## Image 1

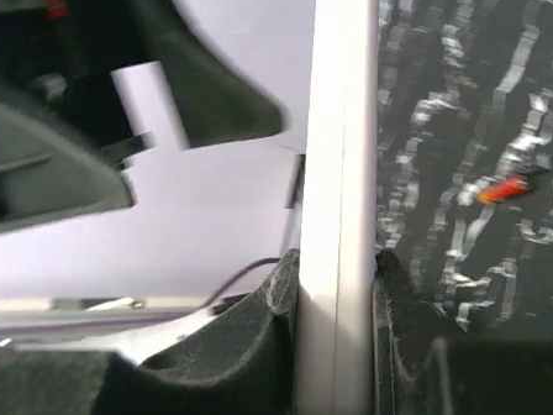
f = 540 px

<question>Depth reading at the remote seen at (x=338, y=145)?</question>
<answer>123 millimeters</answer>
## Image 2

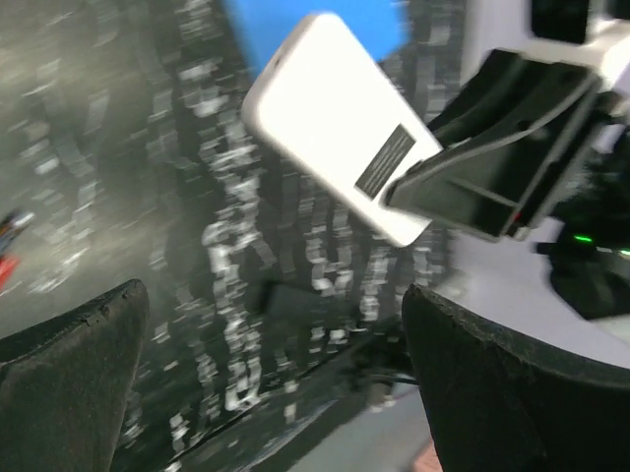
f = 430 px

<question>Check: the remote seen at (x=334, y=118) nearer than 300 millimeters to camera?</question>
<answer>yes</answer>
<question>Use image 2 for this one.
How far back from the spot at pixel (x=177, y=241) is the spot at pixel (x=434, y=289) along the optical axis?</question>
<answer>436 millimeters</answer>
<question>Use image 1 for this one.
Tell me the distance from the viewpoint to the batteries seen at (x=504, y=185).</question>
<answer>341 millimeters</answer>
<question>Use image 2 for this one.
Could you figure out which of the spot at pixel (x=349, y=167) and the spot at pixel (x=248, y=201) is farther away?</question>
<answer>the spot at pixel (x=248, y=201)</answer>
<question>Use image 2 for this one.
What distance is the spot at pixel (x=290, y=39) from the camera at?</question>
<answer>166 millimeters</answer>
